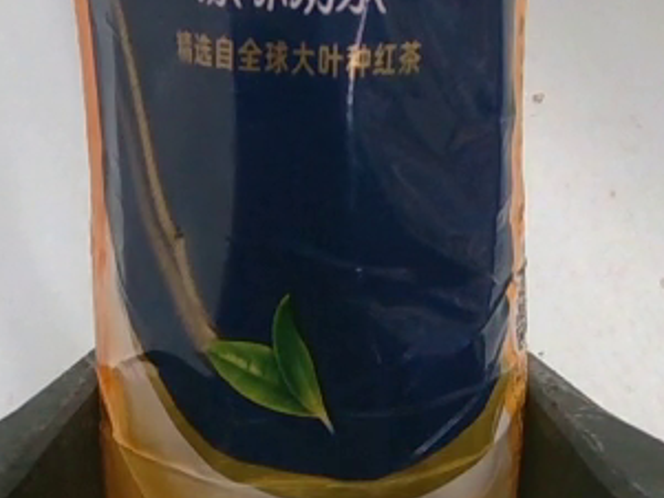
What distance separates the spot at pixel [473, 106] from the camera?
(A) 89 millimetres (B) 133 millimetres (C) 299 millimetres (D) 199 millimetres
(A) 89 millimetres
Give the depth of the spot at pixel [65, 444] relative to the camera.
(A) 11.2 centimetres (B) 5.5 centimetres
(A) 11.2 centimetres
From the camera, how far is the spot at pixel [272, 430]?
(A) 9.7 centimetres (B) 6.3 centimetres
(A) 9.7 centimetres
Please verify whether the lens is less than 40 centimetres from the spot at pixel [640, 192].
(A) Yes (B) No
(A) Yes
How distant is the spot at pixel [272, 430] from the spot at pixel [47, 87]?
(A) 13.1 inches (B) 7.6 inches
(A) 13.1 inches
